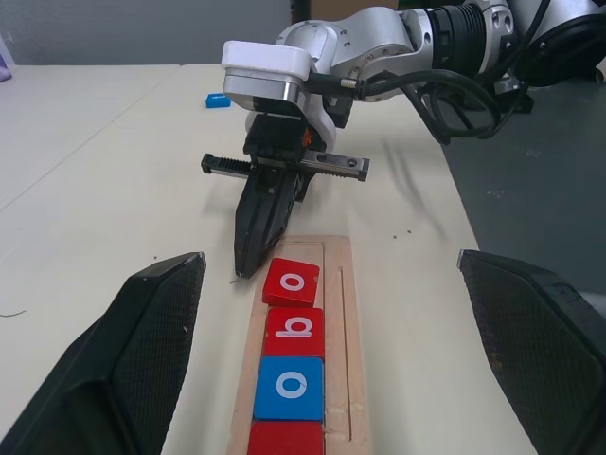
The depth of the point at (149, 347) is 2.7 in.
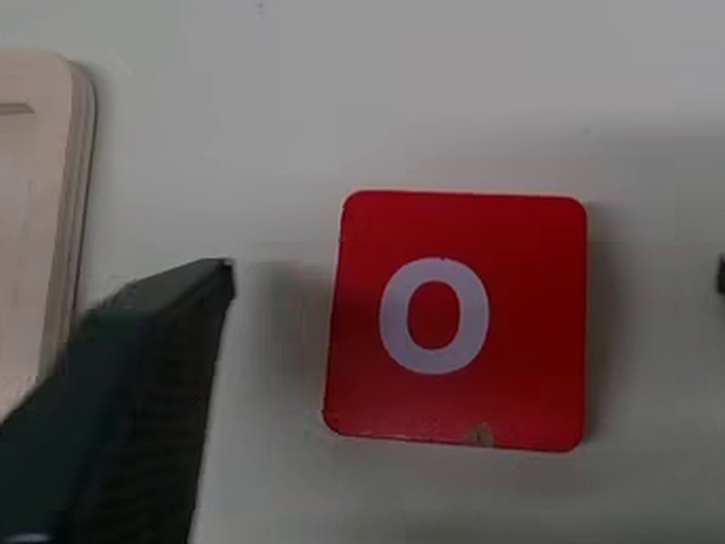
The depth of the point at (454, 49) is 5.0 in.
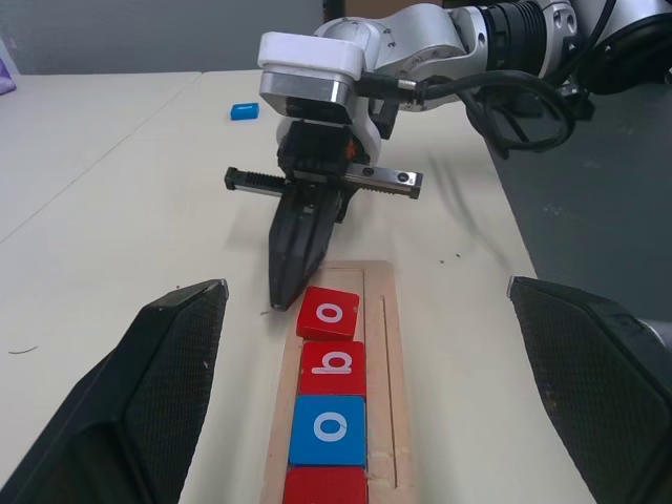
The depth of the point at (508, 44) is 10.5 in.
